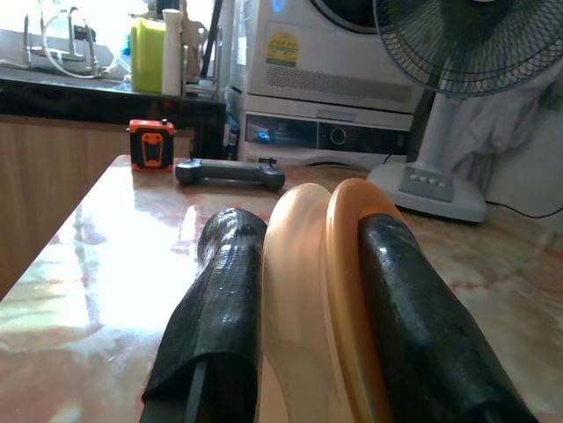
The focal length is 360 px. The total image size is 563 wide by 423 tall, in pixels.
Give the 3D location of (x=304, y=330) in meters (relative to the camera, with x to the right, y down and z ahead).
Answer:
(0.004, 0.025, 0.075)

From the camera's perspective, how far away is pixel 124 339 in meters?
0.271

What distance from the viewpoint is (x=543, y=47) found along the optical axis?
56.4cm

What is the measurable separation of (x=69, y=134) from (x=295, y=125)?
2.100ft

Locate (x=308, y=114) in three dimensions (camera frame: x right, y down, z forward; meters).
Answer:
(0.066, -0.270, 1.003)

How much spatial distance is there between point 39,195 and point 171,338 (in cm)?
121.2

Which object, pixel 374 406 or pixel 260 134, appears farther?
pixel 260 134

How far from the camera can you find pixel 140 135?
661 millimetres

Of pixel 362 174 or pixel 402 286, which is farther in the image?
pixel 362 174

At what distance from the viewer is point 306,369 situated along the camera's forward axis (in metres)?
0.074

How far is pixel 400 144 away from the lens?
41.94 inches

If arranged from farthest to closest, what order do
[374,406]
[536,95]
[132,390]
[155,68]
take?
[155,68] > [536,95] > [132,390] > [374,406]

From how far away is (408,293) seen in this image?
64mm

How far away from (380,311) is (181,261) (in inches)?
13.72

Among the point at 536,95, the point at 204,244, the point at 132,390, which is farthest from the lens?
the point at 536,95

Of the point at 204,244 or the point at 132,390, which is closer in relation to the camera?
the point at 204,244

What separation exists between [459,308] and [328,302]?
25 millimetres

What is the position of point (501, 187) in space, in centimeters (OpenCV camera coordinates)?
(56.6, -5.9, 92.0)

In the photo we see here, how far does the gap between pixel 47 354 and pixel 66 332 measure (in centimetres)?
2.2

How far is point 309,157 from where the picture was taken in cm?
100.1

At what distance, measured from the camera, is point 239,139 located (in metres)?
1.042

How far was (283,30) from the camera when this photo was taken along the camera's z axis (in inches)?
34.83

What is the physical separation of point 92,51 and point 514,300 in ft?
4.130
